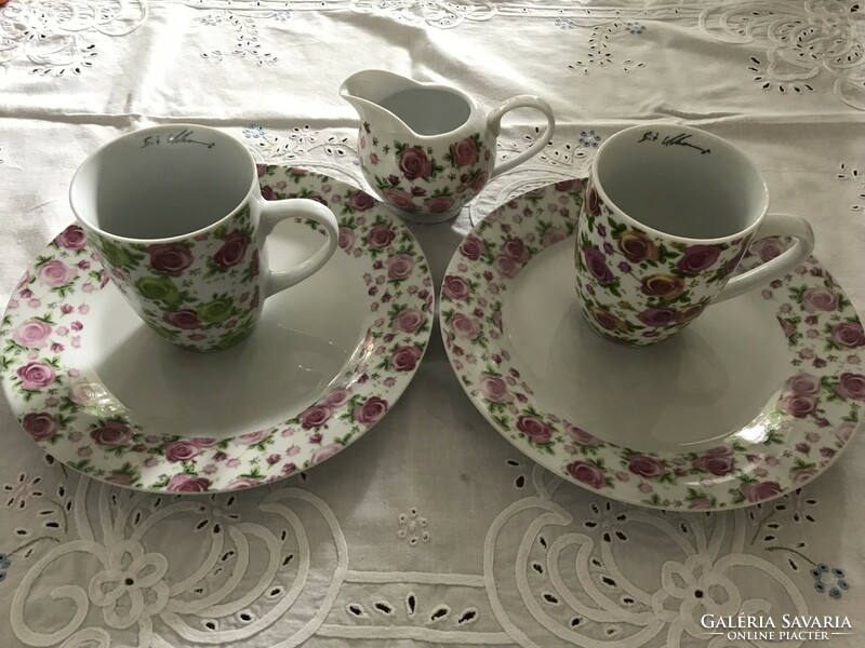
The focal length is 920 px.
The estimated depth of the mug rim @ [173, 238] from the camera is forty centimetres.
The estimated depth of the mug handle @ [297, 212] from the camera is forty-four centimetres.
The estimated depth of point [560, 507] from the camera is forty-three centimetres.
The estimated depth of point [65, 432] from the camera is forty-two centimetres.
